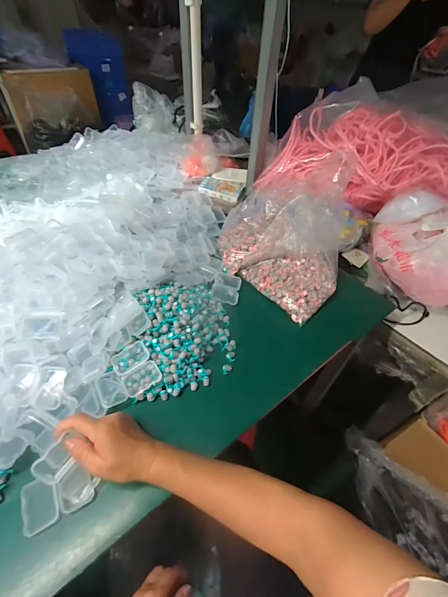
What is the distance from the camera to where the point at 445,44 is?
1400mm

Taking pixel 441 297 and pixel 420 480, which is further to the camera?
pixel 420 480

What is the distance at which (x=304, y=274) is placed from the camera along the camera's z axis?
60.5cm

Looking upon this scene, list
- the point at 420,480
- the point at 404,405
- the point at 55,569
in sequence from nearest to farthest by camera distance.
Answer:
the point at 55,569, the point at 420,480, the point at 404,405

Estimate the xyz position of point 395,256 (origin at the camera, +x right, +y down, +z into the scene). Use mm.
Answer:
(374, -91, 613)

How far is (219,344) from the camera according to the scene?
50.9 centimetres

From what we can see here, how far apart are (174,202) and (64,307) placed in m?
0.430

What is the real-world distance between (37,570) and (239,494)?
23.5cm

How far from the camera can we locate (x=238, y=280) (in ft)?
2.018

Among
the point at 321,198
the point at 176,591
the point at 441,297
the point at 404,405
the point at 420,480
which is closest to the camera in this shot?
the point at 176,591

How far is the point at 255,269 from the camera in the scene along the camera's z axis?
62.5cm

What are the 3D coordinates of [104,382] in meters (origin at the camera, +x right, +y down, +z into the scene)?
(-0.186, 0.130, 0.439)

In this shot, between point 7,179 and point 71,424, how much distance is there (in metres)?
0.883

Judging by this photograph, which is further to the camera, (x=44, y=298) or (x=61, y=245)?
(x=61, y=245)

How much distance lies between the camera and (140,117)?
100.7cm

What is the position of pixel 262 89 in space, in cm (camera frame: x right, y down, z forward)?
(8.4, -46.0, 61.9)

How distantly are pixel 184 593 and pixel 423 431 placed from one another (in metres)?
0.676

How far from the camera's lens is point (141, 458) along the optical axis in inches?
13.39

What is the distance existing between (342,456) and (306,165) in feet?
3.324

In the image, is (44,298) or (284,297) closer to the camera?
(44,298)

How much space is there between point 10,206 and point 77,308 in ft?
1.201

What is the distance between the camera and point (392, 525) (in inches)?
25.97

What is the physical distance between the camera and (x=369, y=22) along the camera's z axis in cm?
144.8
